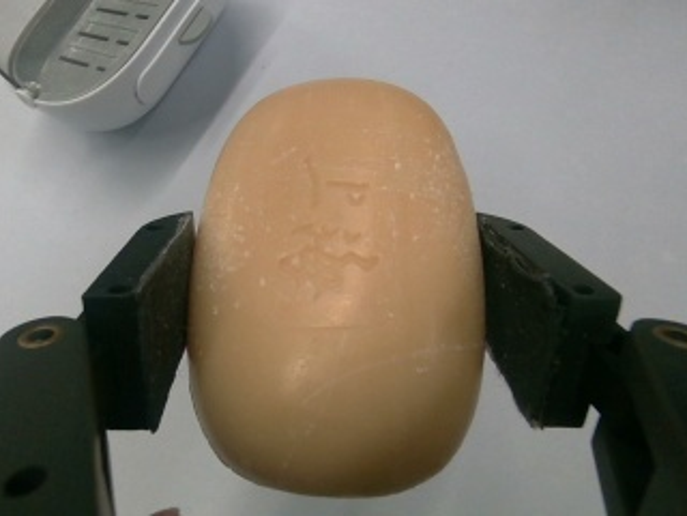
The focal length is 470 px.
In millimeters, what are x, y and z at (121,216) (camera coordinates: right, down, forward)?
(-112, -21, 225)

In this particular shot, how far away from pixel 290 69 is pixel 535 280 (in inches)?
7.90

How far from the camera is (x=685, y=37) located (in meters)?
0.24

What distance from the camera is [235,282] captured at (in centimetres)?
8.7

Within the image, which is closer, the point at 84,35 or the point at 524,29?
the point at 84,35

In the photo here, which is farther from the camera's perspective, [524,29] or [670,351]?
[524,29]

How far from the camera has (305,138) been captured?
9.6cm

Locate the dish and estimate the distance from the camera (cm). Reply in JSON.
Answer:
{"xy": [91, 54], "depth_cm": 20.4}

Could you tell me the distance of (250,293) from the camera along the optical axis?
0.09 meters

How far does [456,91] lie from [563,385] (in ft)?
0.62

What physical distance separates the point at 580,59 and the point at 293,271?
0.739 ft

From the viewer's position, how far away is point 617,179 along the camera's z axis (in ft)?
0.73

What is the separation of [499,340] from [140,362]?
68 mm

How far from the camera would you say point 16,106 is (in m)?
0.24

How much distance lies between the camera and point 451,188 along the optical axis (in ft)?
0.32

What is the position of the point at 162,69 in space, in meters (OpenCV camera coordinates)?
(-0.084, -0.087, 0.208)

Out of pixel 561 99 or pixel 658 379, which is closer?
pixel 658 379

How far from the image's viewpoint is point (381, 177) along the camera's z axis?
0.09 meters
